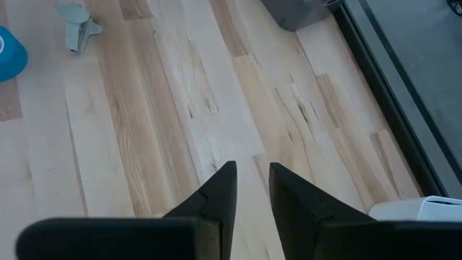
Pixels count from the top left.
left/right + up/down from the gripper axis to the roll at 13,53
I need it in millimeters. Left by 252 mm, up by 44 mm.
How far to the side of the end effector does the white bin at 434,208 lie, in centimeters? Right by 24.4 cm.
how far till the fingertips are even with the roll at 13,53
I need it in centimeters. ~17.6 cm.
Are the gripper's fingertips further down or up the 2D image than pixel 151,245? Up.
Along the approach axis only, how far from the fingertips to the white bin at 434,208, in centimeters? ~14.5 cm.
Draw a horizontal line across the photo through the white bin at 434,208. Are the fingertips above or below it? Above.
